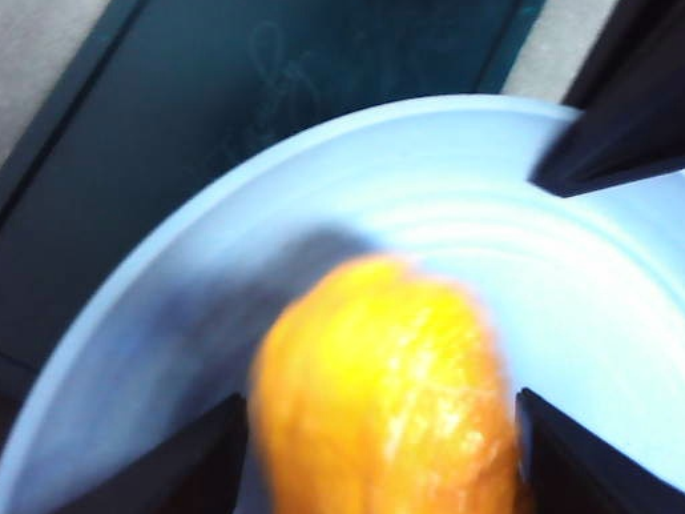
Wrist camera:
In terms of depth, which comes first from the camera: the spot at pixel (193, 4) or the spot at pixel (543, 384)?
The spot at pixel (543, 384)

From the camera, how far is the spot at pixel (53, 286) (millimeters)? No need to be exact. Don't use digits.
Two hundred forty-seven millimetres

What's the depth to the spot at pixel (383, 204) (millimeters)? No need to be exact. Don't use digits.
One hundred forty-two millimetres

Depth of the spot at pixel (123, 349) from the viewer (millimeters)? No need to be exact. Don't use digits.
One hundred sixteen millimetres

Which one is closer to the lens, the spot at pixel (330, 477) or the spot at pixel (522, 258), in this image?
The spot at pixel (330, 477)

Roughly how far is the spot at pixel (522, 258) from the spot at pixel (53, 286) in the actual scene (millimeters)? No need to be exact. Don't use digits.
One hundred eighty-five millimetres

